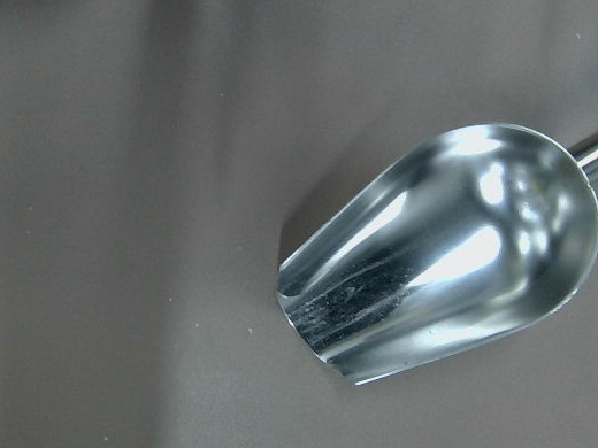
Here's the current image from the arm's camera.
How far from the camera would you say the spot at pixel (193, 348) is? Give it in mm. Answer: About 273 millimetres
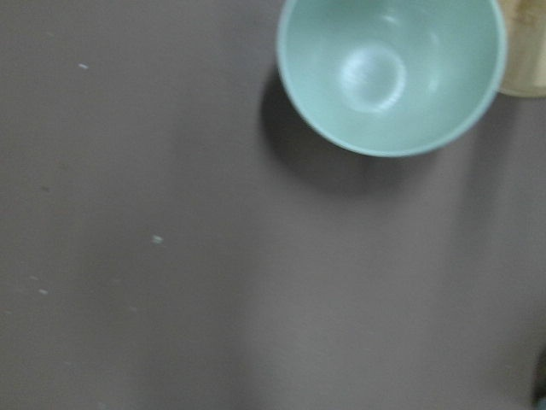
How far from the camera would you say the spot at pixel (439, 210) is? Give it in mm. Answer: About 288 millimetres
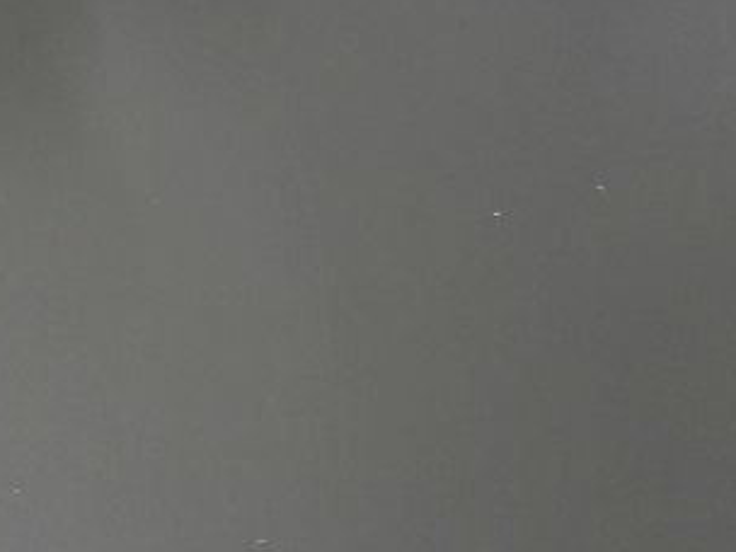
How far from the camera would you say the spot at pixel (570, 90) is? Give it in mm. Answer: About 376 millimetres
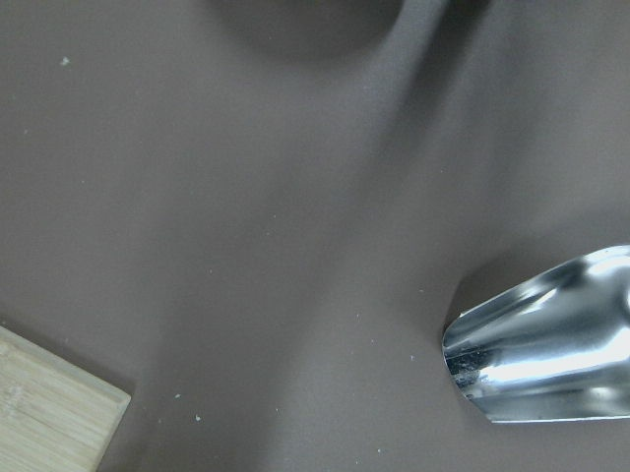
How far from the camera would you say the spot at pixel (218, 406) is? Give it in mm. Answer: About 297 millimetres
